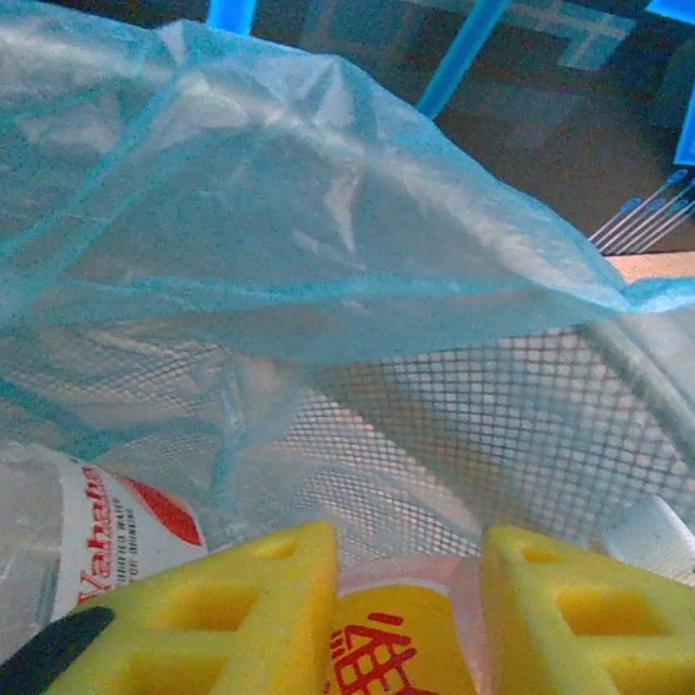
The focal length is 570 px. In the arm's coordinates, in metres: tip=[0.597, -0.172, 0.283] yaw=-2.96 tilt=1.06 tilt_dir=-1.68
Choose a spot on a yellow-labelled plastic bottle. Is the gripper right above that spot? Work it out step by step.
Yellow-labelled plastic bottle: at (393, 645)
Where the gripper would land: (379, 563)
Gap right in the image ≈ 0.001 m
Gap up in the image ≈ -0.013 m
Image right, in the arm's axes = (cos(yaw), sin(yaw)) = (cos(-2.96), sin(-2.96)) = (-0.984, -0.181)
Image up, in the arm's axes = (-sin(yaw), cos(yaw)) = (0.181, -0.984)
Move = gap right * image right + gap up * image up = 0.001 * (-0.984, -0.181) + (-0.013) * (0.181, -0.984) = (-0.003, 0.013) m
Goal = tip + move = (0.597, -0.172) + (-0.003, 0.013) = (0.594, -0.159) m
Length of the move = sqrt((-0.003)^2 + 0.013^2) = 0.013 m
Lined up (within 0.02 m)? 0.013 < 0.02, so yes
